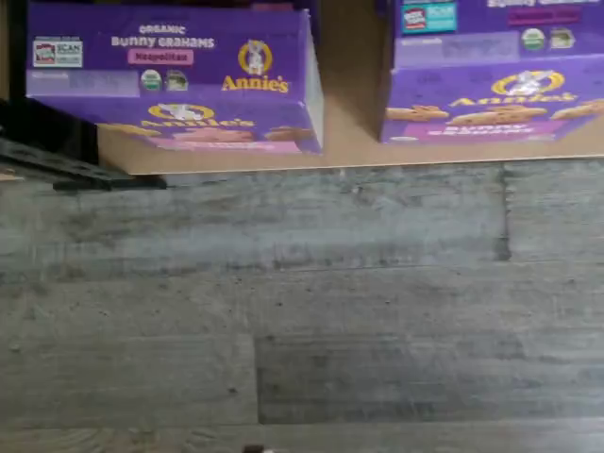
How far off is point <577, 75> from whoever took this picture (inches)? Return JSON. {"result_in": 11.1}
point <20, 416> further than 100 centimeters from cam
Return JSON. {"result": false}
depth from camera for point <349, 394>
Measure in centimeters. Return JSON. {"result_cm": 53.0}
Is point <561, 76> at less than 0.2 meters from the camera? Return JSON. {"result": false}
